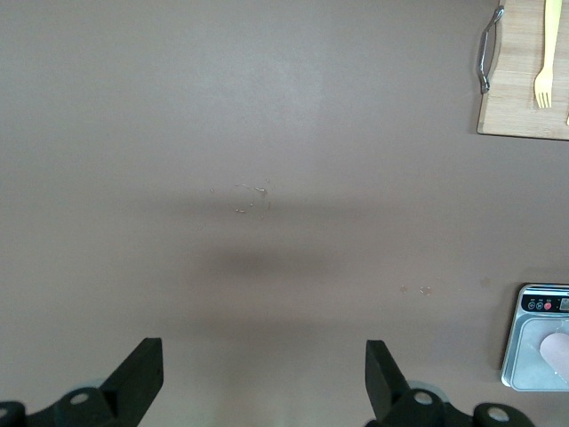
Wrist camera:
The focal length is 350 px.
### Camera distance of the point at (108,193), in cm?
54.0cm

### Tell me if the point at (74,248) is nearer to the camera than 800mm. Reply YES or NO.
YES

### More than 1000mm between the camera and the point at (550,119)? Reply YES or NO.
NO

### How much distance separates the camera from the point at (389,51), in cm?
50.7cm

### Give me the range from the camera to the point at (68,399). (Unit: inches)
4.0in

